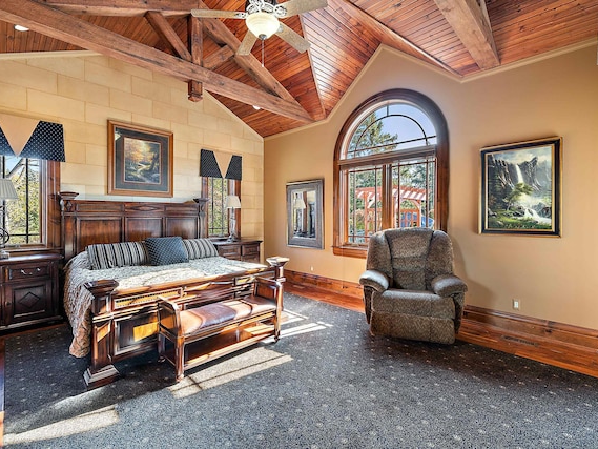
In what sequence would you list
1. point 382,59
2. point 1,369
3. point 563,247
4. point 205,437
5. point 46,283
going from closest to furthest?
1. point 205,437
2. point 1,369
3. point 563,247
4. point 46,283
5. point 382,59

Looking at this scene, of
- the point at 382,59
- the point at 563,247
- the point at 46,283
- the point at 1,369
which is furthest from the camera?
the point at 382,59

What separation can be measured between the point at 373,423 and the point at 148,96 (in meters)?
5.31

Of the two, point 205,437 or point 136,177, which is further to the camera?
point 136,177

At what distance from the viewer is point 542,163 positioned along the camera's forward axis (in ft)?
10.5

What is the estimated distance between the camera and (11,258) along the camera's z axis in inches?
141

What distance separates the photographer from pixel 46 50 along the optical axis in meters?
3.94

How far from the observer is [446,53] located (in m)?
3.54

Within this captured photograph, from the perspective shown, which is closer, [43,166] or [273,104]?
[43,166]

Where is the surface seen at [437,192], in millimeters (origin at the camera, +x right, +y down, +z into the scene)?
(1851, -422, 4052)

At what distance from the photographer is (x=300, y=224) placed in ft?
19.7

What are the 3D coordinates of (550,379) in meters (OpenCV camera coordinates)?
(2.07, 1.27, 2.50)

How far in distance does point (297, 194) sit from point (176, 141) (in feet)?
7.81

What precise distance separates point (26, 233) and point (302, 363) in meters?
3.89

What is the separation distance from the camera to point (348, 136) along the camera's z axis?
5.21 metres

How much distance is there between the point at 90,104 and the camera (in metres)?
4.34

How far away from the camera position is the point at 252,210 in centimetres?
654

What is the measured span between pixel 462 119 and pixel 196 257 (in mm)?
4153

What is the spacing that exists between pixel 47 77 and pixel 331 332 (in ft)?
16.0

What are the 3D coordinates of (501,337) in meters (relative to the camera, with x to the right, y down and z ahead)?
(2.23, 1.23, 3.33)

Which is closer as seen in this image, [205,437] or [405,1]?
[205,437]

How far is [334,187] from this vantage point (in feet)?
17.4

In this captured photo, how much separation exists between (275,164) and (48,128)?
369 centimetres
